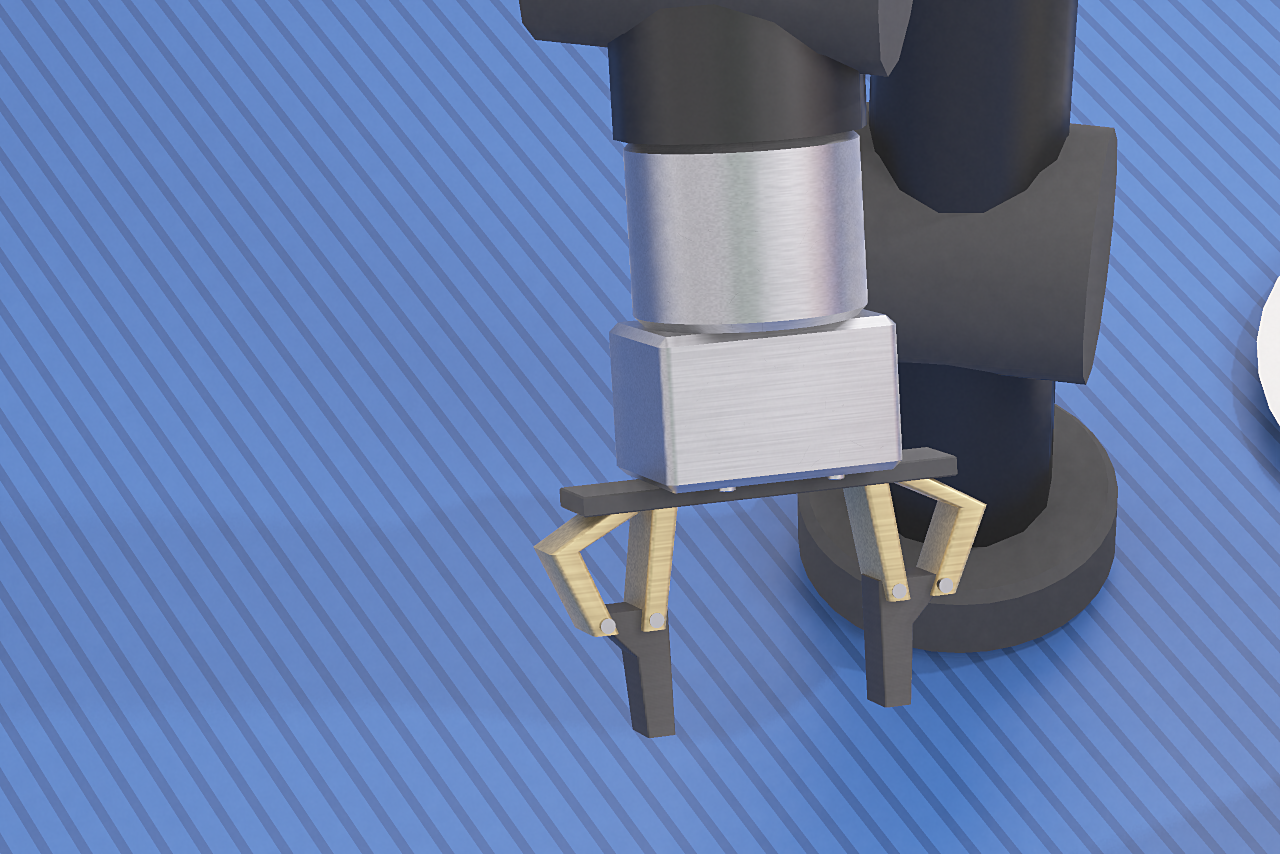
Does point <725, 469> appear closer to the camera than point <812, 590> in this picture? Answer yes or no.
Yes.
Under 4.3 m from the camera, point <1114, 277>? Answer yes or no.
Yes.
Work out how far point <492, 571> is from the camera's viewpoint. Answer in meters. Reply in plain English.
The depth is 1.88 m.
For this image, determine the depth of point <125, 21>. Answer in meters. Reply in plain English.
Somewhere near 2.14 m.
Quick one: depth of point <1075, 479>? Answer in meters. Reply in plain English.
That's 1.86 m.
